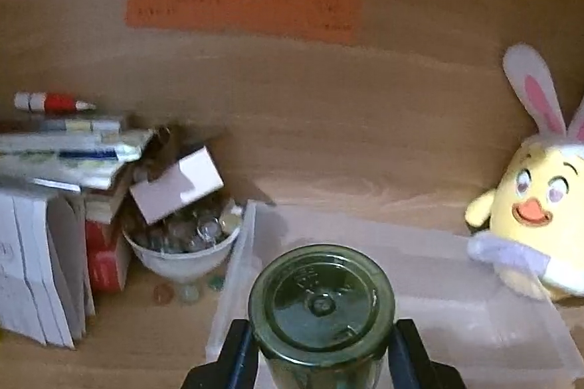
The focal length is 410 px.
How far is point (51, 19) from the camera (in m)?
0.27
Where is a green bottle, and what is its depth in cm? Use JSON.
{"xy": [321, 334], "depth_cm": 11.0}
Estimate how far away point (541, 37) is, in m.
0.38
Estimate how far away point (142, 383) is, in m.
0.26
